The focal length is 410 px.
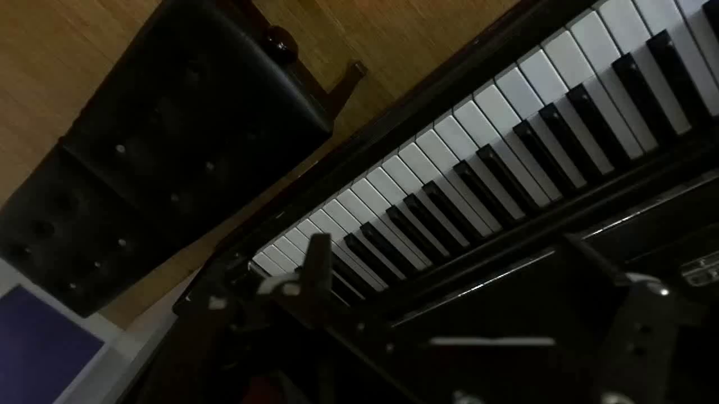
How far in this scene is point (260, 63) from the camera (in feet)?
2.291

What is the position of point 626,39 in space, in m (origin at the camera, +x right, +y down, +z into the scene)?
(0.220, -0.137, 0.344)

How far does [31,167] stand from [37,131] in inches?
7.13

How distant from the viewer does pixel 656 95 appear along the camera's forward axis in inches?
14.30

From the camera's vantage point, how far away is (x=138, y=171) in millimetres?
867

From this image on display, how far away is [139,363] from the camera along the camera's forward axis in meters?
1.229

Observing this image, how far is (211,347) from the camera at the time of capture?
0.091m

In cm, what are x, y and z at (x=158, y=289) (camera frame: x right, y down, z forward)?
(-87.4, 36.5, 176.0)

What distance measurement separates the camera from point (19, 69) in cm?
134.5

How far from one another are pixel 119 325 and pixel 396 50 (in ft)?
5.853

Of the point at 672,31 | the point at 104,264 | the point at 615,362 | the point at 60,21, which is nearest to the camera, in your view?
the point at 615,362

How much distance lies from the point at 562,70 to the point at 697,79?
0.109 meters

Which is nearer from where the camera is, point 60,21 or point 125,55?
point 125,55

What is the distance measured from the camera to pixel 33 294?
179.9 centimetres

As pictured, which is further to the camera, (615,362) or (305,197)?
(305,197)

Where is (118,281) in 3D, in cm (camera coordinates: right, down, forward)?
(-63.7, 20.4, 107.4)

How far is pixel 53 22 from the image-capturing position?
48.84 inches

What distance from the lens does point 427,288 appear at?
1.654 ft

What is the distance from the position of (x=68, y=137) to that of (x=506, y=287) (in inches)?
35.28

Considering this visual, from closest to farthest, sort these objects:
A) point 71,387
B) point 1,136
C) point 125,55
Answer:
1. point 125,55
2. point 1,136
3. point 71,387

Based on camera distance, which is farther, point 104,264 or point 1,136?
point 1,136

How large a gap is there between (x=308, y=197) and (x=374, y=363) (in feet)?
1.439

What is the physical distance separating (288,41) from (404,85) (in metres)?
0.500
